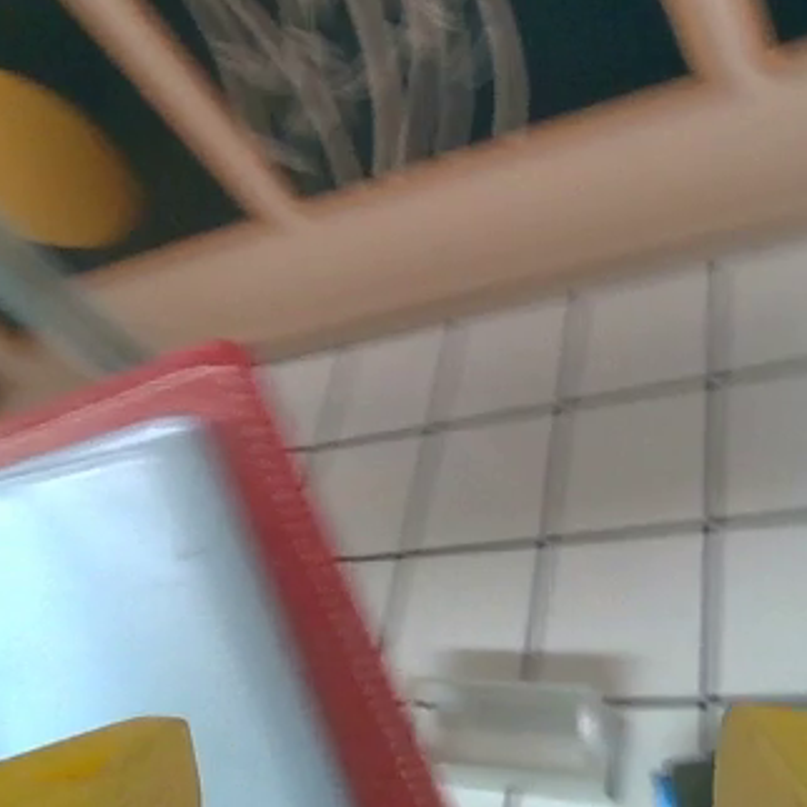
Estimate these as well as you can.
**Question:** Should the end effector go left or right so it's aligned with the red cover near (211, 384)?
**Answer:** The red cover? left.

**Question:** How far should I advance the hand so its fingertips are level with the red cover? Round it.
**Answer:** Approx. 0.07m.

